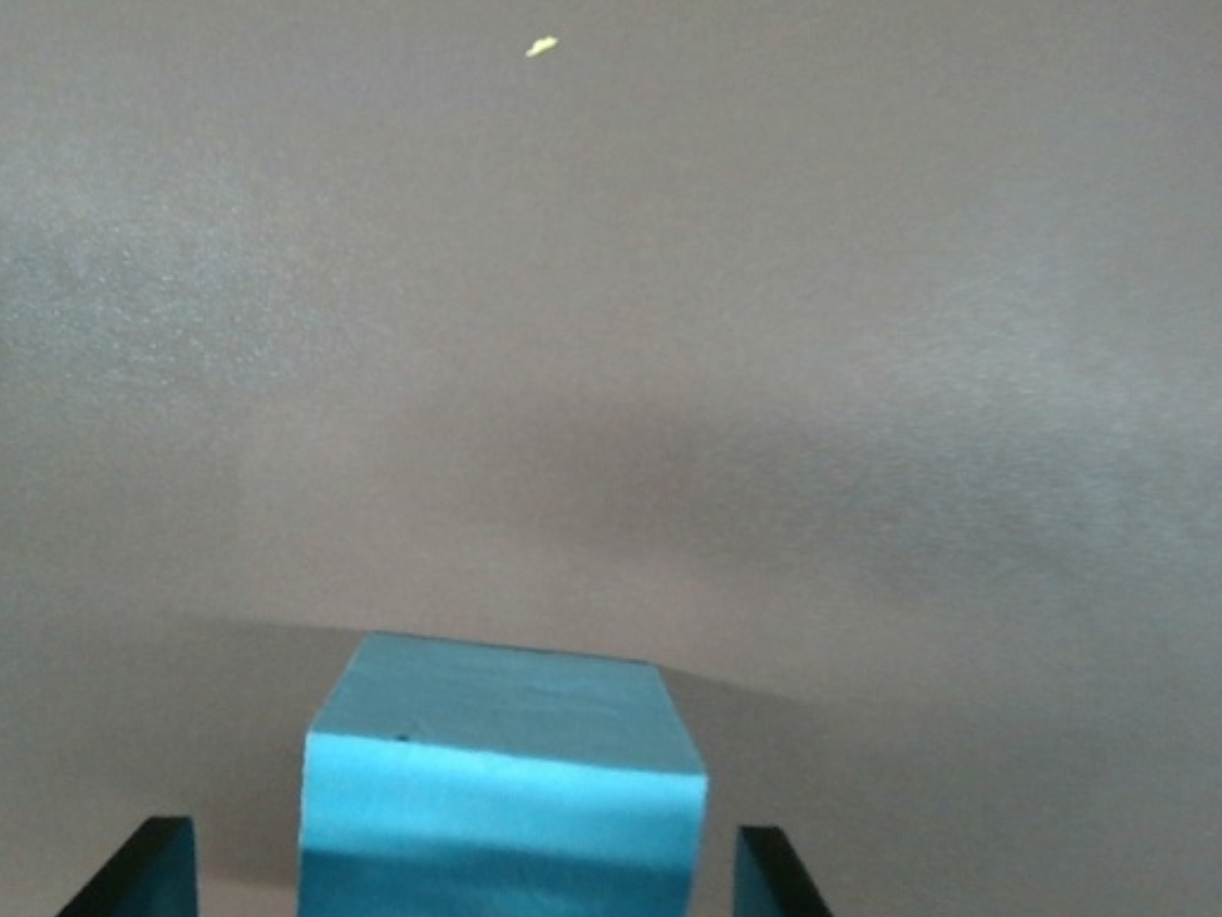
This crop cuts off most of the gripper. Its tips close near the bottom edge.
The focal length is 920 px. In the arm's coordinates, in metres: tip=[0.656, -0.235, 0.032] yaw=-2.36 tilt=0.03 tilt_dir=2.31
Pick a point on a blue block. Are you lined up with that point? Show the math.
Blue block: at (489, 885)
Spot straight below the gripper: (466, 873)
Error right in the image ≈ 0.005 m
Error up in the image ≈ 0.009 m
Image right, in the arm's axes = (cos(yaw), sin(yaw)) = (cos(-2.36), sin(-2.36)) = (-0.710, -0.704)
Image up, in the arm's axes = (-sin(yaw), cos(yaw)) = (0.704, -0.710)
Move = error right × image right + error up × image up = 0.005 × (-0.710, -0.704) + 0.009 × (0.704, -0.710) = (0.003, -0.010) m
Target = tip + move = (0.656, -0.235) + (0.003, -0.010) = (0.659, -0.245) m
Distance to move = √(0.003² + (-0.010)²) = 0.010 m
Lined up (within 0.02 m)? 0.010 < 0.02, so yes
